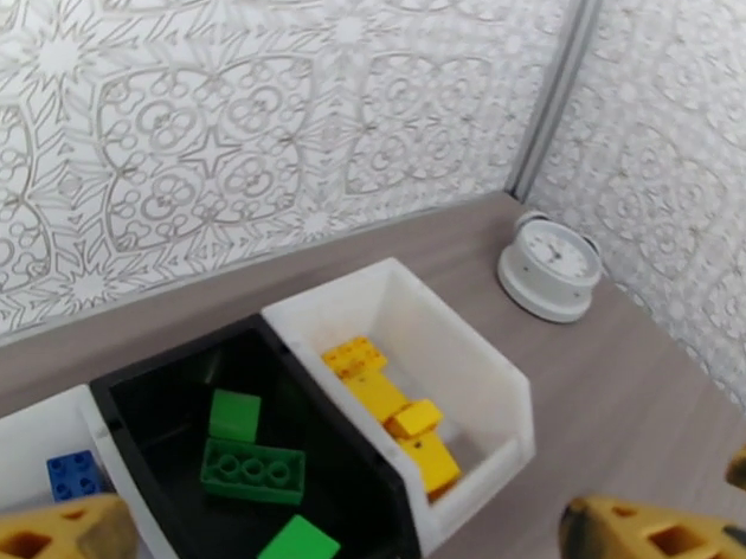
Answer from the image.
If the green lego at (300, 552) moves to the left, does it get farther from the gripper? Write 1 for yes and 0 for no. 1
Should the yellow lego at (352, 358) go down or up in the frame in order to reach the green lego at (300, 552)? Down
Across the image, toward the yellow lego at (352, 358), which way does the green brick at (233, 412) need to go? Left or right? Right
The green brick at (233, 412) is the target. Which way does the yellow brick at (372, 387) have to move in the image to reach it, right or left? Left
